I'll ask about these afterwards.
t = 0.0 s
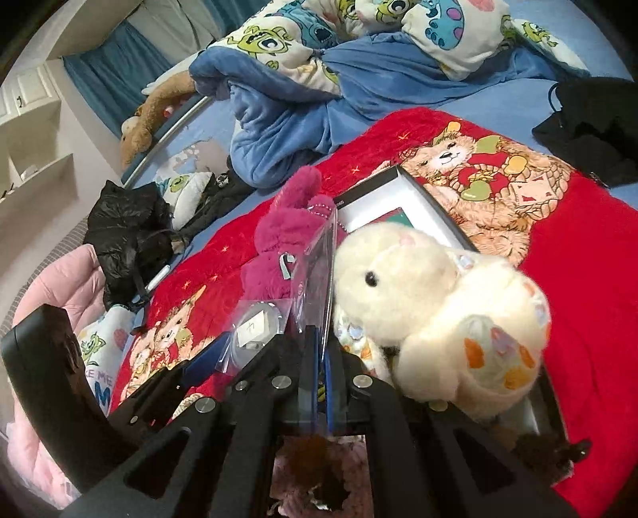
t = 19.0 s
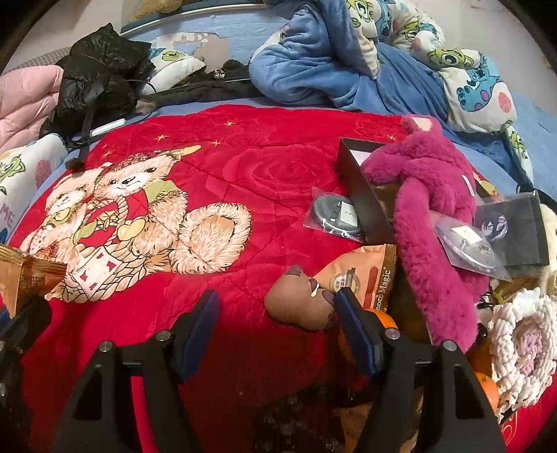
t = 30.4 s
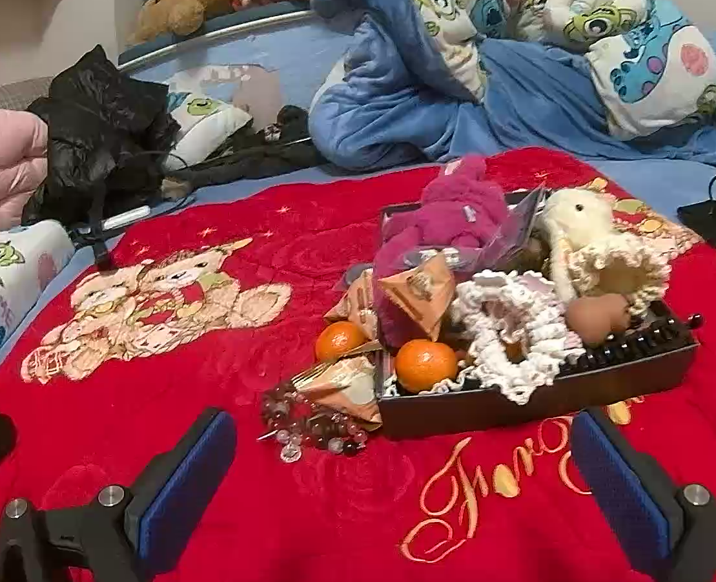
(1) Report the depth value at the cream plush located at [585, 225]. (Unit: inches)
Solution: The camera is 9.5 in from the cream plush located at [585, 225].
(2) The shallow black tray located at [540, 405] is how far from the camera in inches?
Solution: Depth: 8.1 in.
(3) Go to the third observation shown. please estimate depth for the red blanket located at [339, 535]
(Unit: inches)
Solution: The camera is 7.0 in from the red blanket located at [339, 535].
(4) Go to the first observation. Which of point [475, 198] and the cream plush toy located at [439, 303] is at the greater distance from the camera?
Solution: Point [475, 198] is the more distant one.
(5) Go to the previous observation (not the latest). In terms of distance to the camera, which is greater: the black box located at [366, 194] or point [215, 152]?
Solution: It's point [215, 152].
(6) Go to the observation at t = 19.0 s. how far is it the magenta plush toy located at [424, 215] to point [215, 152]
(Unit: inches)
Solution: Roughly 10.7 in.
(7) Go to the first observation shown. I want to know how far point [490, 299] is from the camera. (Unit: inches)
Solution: I'd estimate 2.8 in.
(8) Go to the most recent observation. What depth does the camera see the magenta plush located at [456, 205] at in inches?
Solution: About 13.5 in from the camera.
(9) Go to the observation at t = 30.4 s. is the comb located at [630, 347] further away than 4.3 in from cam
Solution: Yes.
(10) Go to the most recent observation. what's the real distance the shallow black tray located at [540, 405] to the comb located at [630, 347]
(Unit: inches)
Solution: My estimate is 2.7 in.
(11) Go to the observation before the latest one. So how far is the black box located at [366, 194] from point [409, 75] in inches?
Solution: Somewhere around 27.8 in.
